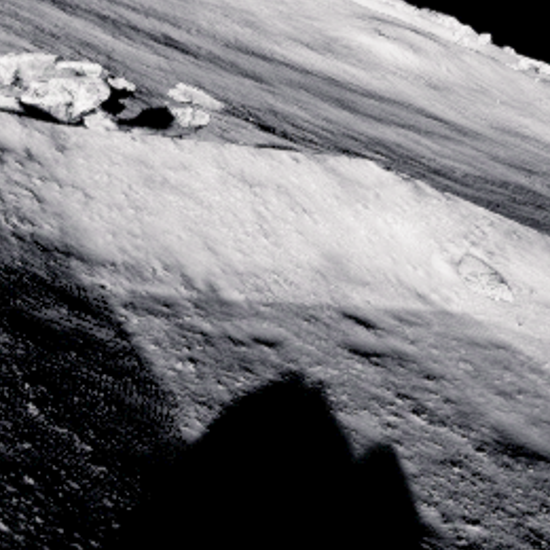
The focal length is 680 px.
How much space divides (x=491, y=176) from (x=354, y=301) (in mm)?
50956

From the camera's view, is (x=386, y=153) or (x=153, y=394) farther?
(x=386, y=153)

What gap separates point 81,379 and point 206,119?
35.3 ft

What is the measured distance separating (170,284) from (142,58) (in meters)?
46.1

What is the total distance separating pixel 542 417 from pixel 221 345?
161 inches

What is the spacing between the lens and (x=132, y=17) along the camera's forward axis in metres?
69.0

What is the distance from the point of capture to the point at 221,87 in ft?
168

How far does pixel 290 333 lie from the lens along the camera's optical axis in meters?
8.54

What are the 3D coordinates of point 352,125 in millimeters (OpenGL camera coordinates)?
(6380, 12221, -56343)

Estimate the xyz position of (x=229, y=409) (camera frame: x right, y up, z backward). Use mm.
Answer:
(-436, -1302, -6481)

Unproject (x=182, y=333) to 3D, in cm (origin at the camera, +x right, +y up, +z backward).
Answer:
(-105, -67, -770)

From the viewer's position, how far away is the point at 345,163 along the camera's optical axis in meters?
13.2

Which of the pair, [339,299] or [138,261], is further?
[339,299]

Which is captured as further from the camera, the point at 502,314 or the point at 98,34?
the point at 98,34

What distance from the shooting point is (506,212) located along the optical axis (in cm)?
4141

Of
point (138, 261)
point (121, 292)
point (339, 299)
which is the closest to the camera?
point (121, 292)

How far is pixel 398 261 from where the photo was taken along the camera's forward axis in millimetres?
11566

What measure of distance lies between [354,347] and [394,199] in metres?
5.01

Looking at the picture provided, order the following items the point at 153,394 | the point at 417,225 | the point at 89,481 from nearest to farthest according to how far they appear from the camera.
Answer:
the point at 89,481, the point at 153,394, the point at 417,225

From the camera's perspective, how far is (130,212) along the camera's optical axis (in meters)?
9.60

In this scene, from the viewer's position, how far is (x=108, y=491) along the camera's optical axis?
4.65 m

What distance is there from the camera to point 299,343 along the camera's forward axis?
27.3 feet

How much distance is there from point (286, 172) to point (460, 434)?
628cm
